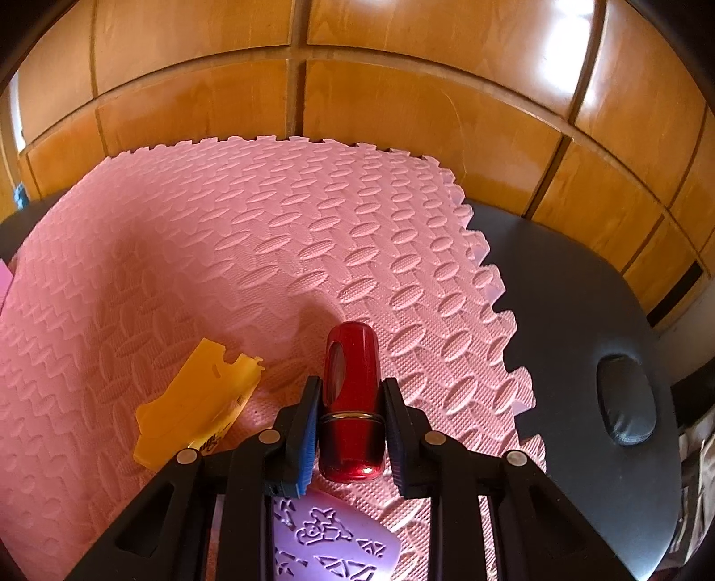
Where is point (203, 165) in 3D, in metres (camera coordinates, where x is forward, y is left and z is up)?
(0.248, 0.167, 0.166)

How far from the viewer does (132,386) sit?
11.1 centimetres

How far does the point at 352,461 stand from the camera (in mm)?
89

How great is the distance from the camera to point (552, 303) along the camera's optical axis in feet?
0.661

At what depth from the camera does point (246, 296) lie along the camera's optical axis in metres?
0.155

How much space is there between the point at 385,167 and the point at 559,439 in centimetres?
30.5

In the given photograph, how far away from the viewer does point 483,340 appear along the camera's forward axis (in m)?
0.161

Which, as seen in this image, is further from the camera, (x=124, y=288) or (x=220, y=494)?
(x=124, y=288)

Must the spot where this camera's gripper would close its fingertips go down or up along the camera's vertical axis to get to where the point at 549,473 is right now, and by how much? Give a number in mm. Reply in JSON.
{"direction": "down", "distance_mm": 59}

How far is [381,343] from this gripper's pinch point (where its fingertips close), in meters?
0.032

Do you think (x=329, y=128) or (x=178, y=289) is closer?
(x=178, y=289)

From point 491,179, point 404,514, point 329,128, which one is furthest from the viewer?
point 491,179

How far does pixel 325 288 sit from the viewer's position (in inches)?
6.54

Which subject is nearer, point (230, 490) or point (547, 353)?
point (230, 490)

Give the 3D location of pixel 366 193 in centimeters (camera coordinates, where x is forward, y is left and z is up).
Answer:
(23.9, -1.4, 11.0)

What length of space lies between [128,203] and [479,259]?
347 mm

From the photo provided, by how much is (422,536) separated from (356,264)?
6.46 inches

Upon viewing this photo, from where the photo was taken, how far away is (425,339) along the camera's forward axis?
154 millimetres

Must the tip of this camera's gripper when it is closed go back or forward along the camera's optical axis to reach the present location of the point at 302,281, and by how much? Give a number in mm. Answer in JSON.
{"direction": "forward", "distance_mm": 37}

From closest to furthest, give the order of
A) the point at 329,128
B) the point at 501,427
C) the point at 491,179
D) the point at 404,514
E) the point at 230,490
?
1. the point at 230,490
2. the point at 404,514
3. the point at 501,427
4. the point at 329,128
5. the point at 491,179

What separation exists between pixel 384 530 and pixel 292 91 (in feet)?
1.362

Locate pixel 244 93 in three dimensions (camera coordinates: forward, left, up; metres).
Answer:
(0.257, 0.140, 0.288)

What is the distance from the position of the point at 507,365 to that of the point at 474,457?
0.331ft

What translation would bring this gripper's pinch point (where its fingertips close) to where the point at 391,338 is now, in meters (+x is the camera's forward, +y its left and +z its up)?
(0.023, -0.021, 0.022)

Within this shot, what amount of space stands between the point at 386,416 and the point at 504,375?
9.2cm

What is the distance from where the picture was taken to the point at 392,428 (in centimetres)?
8.9

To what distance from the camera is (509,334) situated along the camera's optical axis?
16.6 cm
